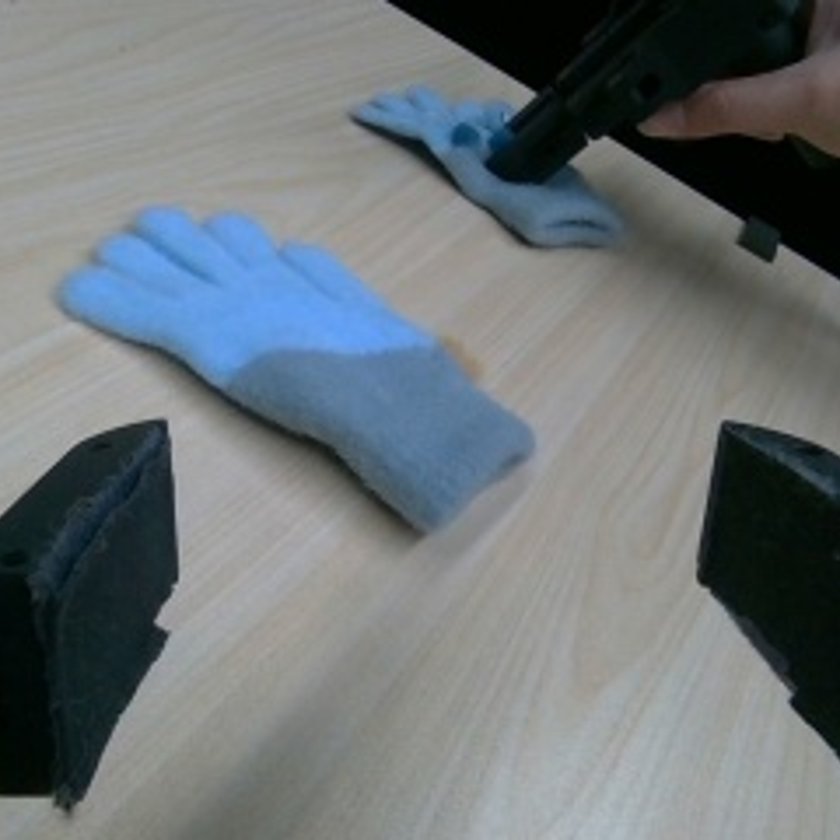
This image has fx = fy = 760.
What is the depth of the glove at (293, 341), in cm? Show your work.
Real span ~ 13.2 cm
Edge pixels: (120, 235), (505, 471)
Span in pixels = sqrt((505 - 120)**2 + (471 - 235)**2) = 452 px
Distance from the camera = focal length * real span / span in pixels = 760 * 13.2 / 452 = 22.2 cm
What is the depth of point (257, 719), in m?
0.149
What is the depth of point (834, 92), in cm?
27.5
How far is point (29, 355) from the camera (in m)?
0.190
